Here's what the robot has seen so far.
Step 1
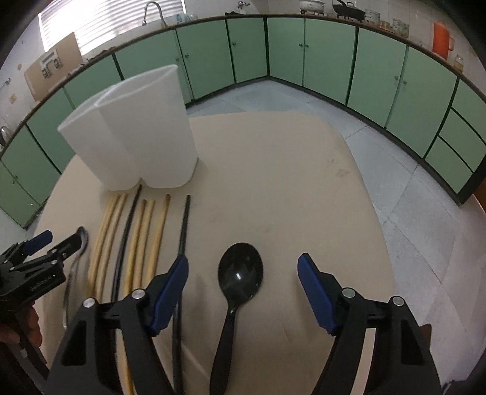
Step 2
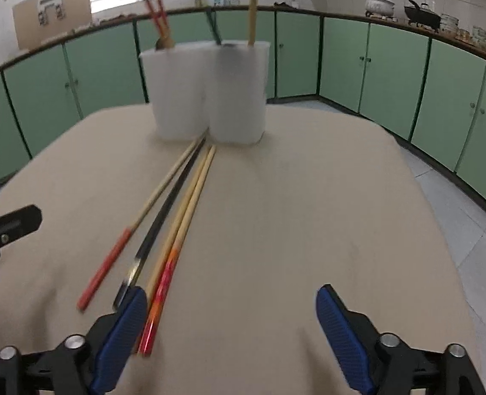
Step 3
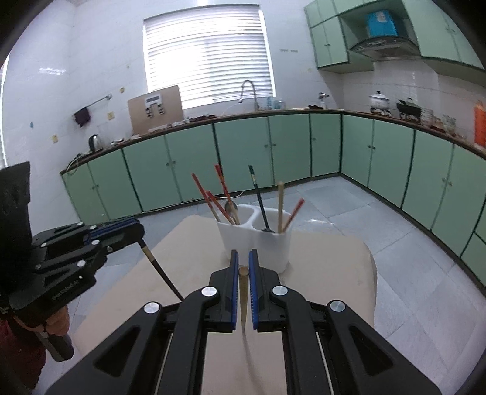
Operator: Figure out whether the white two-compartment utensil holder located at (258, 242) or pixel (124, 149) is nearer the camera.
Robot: the white two-compartment utensil holder located at (258, 242)
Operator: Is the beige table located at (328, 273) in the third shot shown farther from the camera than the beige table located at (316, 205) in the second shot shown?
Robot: yes
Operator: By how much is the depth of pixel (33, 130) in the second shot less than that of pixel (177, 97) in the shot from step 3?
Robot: 0.281 meters
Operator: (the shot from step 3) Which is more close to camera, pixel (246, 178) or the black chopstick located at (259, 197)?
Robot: the black chopstick located at (259, 197)
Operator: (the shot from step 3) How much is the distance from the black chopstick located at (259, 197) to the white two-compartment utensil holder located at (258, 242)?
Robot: roughly 0.093 meters
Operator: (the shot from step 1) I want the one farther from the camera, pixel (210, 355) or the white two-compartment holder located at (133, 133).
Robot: the white two-compartment holder located at (133, 133)
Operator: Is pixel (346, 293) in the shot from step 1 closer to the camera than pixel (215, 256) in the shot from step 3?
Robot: yes
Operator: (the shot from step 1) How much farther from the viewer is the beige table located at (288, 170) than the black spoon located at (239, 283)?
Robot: roughly 0.076 meters
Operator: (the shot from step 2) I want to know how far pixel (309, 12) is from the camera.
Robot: roughly 1.579 meters
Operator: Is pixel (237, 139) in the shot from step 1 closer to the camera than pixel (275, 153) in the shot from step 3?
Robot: yes
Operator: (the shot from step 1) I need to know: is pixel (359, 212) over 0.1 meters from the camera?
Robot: yes
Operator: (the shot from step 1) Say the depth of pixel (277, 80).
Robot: roughly 1.612 meters
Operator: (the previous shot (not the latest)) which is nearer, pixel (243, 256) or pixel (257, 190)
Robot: pixel (243, 256)
